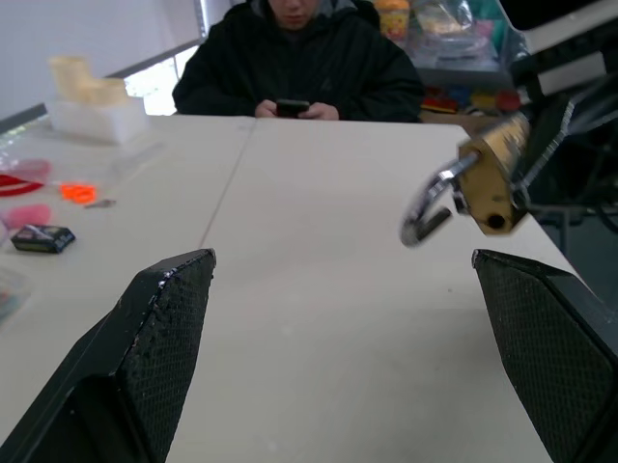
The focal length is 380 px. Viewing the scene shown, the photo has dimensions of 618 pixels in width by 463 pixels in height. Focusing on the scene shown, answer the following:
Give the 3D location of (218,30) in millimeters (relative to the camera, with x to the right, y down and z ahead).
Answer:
(-235, -530, 983)

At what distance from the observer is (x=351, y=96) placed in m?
0.963

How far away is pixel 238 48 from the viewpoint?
3.163 feet

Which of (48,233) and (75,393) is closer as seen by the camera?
(75,393)

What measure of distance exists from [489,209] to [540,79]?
62 mm

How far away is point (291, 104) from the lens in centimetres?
80.9

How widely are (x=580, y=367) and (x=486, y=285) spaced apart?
0.037 metres

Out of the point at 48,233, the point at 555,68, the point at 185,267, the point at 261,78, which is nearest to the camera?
the point at 185,267

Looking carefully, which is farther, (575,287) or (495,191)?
(495,191)

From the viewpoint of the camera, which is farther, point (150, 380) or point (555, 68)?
point (555, 68)

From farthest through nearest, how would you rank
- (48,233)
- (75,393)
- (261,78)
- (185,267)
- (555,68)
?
1. (261,78)
2. (48,233)
3. (555,68)
4. (185,267)
5. (75,393)

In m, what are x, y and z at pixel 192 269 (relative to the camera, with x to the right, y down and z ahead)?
(-0.026, 0.008, 0.086)

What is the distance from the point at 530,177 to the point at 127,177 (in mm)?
507

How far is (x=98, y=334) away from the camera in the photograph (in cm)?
6.2

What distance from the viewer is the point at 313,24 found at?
3.098 ft

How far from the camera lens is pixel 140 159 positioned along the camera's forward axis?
54.7 centimetres

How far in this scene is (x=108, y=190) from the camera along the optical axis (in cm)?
47.1

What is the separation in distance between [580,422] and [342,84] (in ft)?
3.246

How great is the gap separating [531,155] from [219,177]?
1.474 ft

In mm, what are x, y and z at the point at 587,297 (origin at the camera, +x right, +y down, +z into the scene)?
(50, 11, 67)

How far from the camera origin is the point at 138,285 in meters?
0.072

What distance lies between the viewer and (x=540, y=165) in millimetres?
97

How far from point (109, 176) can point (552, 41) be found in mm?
508
